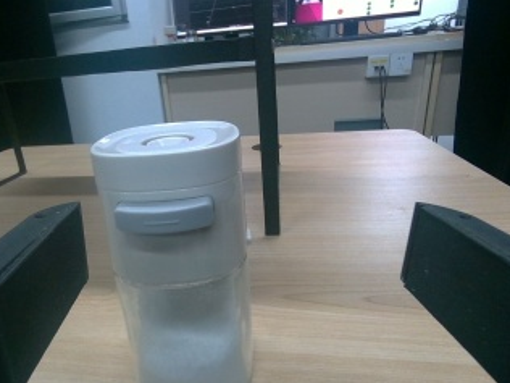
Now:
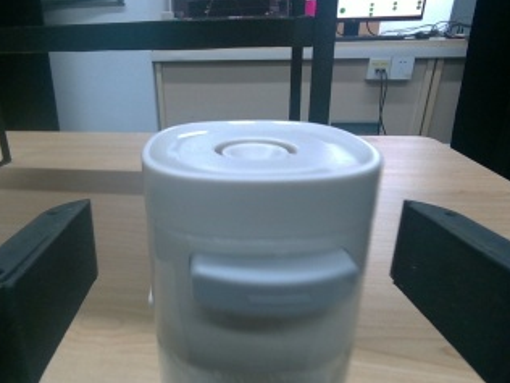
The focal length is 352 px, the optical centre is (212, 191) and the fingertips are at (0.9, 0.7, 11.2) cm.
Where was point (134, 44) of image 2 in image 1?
[120, 66]
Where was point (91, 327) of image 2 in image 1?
[89, 294]
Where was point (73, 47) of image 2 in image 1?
[72, 72]
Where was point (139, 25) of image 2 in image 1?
[120, 51]
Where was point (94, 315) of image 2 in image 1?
[92, 286]
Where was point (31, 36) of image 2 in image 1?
[36, 66]
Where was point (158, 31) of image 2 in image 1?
[136, 55]
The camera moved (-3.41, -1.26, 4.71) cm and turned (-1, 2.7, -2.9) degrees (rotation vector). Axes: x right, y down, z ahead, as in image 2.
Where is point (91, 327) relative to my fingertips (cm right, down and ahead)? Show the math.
Match in image 1: (89, 294)
Lens distortion: small
Corrected for the turn = (89, 294) rotated by (1, -2.7, 2.9) degrees = (66, 282)
Shift in y = 282 - 327 = -45 px
Pixels from centre = 282 - 191 = 91 px
Depth = (focal length × move down - pixels from centre × move ahead) / shift = (352 × (-1.26) - 91 × 4.71) / (-45) = (-443.52 - 428.61) / (-45) = -872.13 / (-45) = 19.4 cm
Right of the camera = (x - centre x) × depth / focal length = (91 - 212) × 19.4 / 352 = -6.7 cm
Down from the camera = (y - centre y) × depth / focal length = (327 - 191) × 19.4 / 352 = 7.5 cm
From the fingertips = (right, down, depth) - fingertips = (-6.7, 7.5, 19.4) - (0.9, 0.7, 11.2) = (-7.6, 6.8, 8.2) cm
Between the fingers? no
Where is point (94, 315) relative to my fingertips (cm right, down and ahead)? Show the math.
Match in image 1: (92, 286)
Lens distortion: small
Corrected for the turn = (92, 286) rotated by (1, -2.7, 2.9) degrees = (69, 274)
Shift in y = 274 - 315 = -41 px
Pixels from centre = 274 - 191 = 83 px
Depth = (focal length × move down - pixels from centre × move ahead) / shift = (352 × (-1.26) - 83 × 4.71) / (-41) = (-443.52 - 390.93) / (-41) = -834.45 / (-41) = 20.4 cm
Right of the camera = (x - centre x) × depth / focal length = (94 - 212) × 20.4 / 352 = -6.8 cm
Down from the camera = (y - centre y) × depth / focal length = (315 - 191) × 20.4 / 352 = 7.2 cm
From the fingertips = (right, down, depth) - fingertips = (-6.8, 7.2, 20.4) - (0.9, 0.7, 11.2) = (-7.7, 6.5, 9.2) cm
Between the fingers? no
